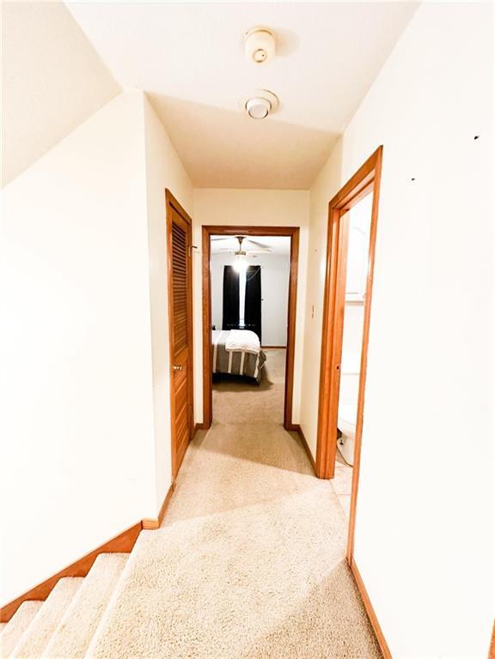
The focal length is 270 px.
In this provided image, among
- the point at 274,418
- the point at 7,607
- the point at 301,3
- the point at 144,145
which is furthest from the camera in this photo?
the point at 274,418

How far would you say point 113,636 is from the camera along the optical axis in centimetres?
113

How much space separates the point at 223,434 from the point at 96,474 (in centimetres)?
140

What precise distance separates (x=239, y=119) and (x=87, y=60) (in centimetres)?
74

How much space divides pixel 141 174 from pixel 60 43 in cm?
48

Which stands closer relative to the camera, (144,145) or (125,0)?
(125,0)

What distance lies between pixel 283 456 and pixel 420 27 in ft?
8.63

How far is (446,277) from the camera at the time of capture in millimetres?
809

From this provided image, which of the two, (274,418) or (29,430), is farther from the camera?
(274,418)

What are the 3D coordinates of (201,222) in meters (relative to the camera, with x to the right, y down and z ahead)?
(-0.44, -1.01, 2.60)

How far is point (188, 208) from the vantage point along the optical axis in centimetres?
237

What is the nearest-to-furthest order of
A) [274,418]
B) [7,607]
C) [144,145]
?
[144,145] → [7,607] → [274,418]

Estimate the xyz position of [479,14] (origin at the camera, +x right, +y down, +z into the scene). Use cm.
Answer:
(59, -80, 70)

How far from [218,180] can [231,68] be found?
48.5 inches

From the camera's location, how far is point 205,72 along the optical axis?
121 centimetres

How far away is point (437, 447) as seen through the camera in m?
0.83

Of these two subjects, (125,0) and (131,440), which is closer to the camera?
(125,0)

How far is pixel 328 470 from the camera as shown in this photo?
2.11 m

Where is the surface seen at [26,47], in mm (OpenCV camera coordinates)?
(-789, -1007, 978)

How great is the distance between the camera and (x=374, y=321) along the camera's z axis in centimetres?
124

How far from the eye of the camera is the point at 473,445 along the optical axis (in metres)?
0.70

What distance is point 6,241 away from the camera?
53.9 inches

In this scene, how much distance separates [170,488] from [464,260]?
6.73 feet
